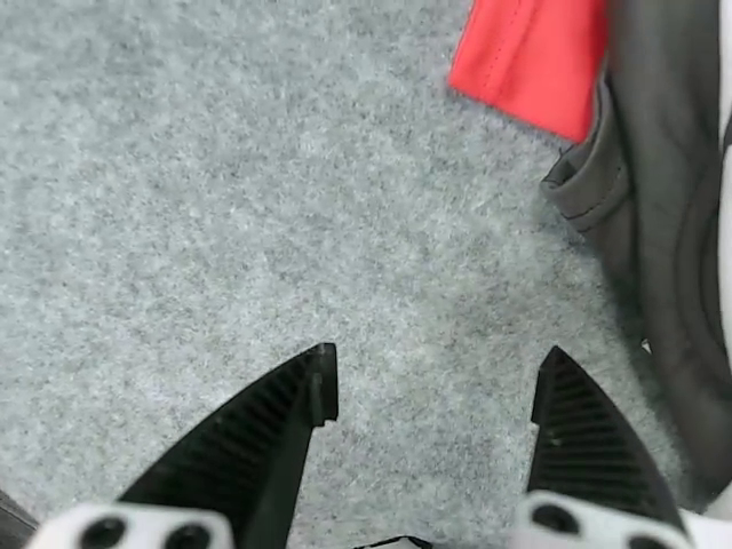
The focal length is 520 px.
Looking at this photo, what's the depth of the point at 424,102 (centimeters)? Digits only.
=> 16.4
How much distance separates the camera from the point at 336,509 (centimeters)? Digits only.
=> 19.9
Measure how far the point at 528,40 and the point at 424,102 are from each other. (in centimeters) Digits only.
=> 3.4
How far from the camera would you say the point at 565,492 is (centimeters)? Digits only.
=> 8.1
